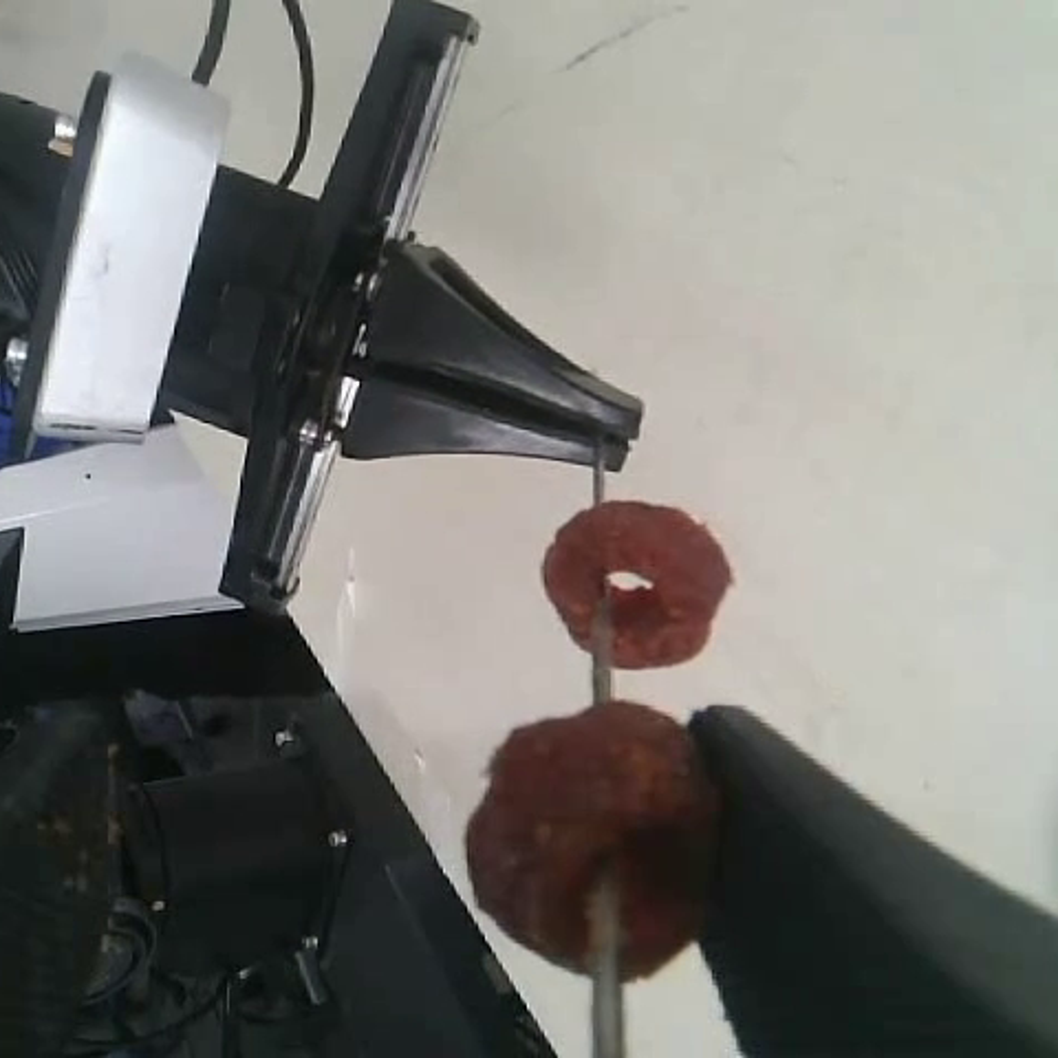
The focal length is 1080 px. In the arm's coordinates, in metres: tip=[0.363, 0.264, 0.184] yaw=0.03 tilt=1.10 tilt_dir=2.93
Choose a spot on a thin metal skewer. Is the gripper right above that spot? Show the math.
Thin metal skewer: at (607, 935)
Going straight down, the gripper lands: right of the image
Gap right in the image ≈ 0.028 m (measured parallel to the ground, though from here the point appears left of the landing spot)
Gap up in the image ≈ -0.003 m
Image right, in the arm's axes = (cos(yaw), sin(yaw)) = (cos(0.03), sin(0.03)) = (1.000, 0.030)
Image up, in the arm's axes = (-sin(yaw), cos(yaw)) = (-0.030, 1.000)
Move = gap right × image right + gap up × image up = 0.028 × (1.000, 0.030) + (-0.003) × (-0.030, 1.000) = (0.028, -0.002) m
New position = tip + move = (0.363, 0.264) + (0.028, -0.002) = (0.391, 0.262) m
Length of the move = √(0.028² + (-0.002)²) = 0.028 m
Lined up (within 0.02 m)? 0.028 ≥ 0.02, so no
